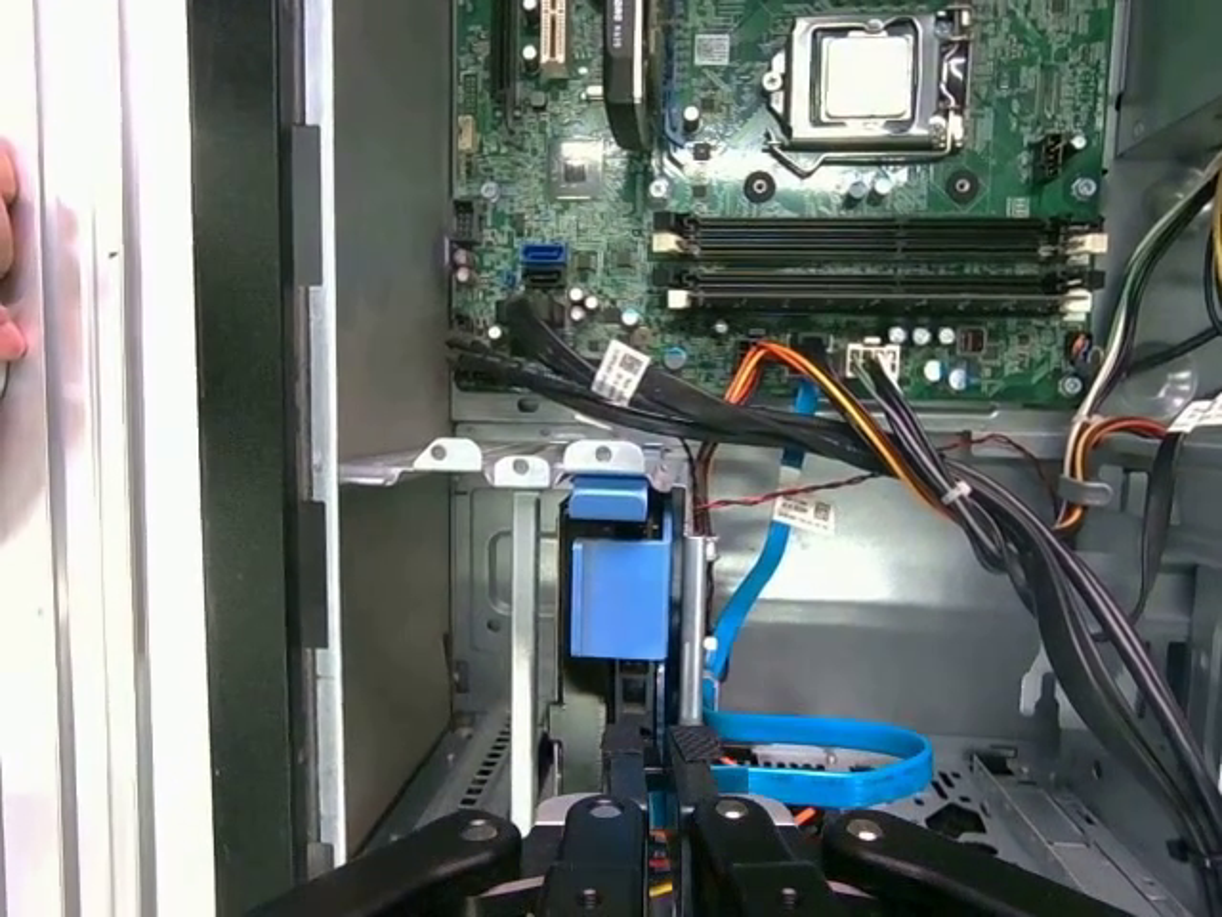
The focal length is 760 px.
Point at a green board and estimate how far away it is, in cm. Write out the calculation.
Location: (1041, 52)
Edge pixels: (455, 194), (1096, 194)
Size in the image = 1096 - 455 = 641 px
Actual size ≈ 24.5 cm
Distance = focal length * actual size / size in the image = 760 * 24.5 / 641 = 29.0 cm
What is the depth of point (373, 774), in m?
0.231
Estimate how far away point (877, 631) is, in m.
0.323
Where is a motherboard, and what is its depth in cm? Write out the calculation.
Location: (850, 182)
Edge pixels: (452, 188), (1098, 204)
Size in the image = sqrt((1098 - 452)^2 + (204 - 188)^2) = 646 px
Actual size ≈ 24.8 cm
Distance = focal length * actual size / size in the image = 760 * 24.8 / 646 = 29.2 cm
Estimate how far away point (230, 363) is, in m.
0.154
